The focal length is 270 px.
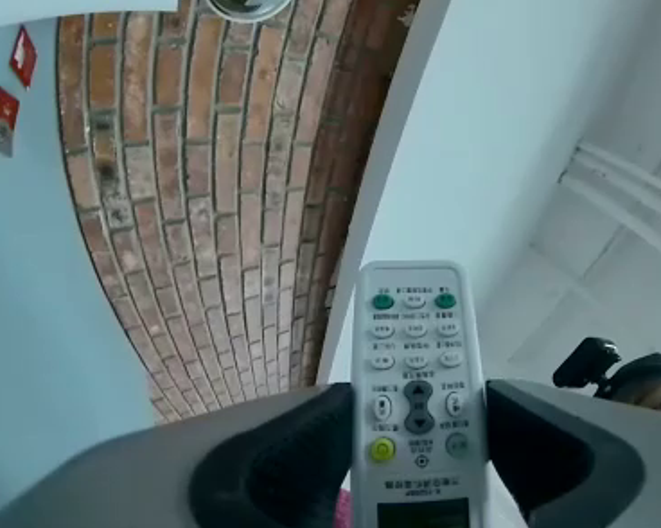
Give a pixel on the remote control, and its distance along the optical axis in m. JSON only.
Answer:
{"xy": [415, 336], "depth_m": 0.090}

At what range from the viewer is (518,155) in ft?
2.786

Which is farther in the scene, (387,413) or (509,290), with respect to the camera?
(509,290)

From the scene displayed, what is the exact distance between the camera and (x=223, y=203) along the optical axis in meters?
0.643

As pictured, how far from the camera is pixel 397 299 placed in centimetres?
9.6

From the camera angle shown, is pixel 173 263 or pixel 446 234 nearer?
pixel 173 263

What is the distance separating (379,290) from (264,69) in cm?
57.3

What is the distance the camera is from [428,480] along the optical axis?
0.072m

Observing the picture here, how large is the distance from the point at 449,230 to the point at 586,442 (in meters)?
1.015

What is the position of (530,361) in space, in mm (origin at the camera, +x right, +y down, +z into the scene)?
(1882, 1015, 2082)

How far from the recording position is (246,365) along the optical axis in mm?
1112

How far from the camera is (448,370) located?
0.084m

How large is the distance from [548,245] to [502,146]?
1512 millimetres

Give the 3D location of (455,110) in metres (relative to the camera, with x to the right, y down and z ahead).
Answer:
(0.298, -0.399, 0.579)

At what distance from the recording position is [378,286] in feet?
0.324

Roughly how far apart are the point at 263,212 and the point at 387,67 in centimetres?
47.9

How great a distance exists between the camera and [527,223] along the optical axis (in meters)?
1.431
